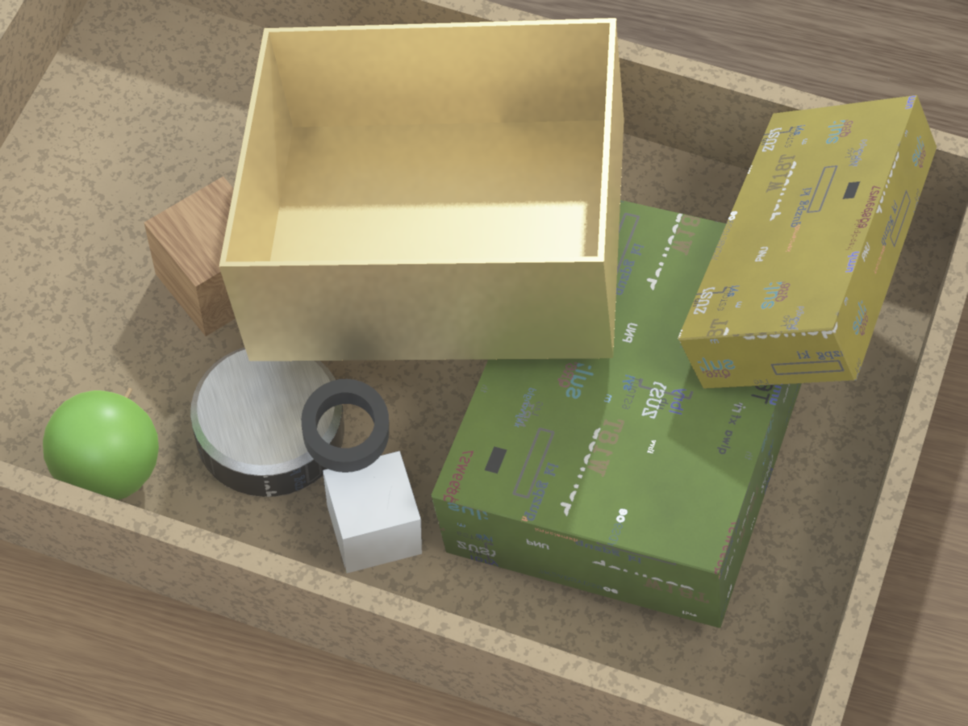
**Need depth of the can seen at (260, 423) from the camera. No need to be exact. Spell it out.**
one hundred twenty centimetres

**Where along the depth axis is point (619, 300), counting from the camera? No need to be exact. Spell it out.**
one hundred twenty centimetres

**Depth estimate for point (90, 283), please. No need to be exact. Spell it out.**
one hundred twenty-nine centimetres

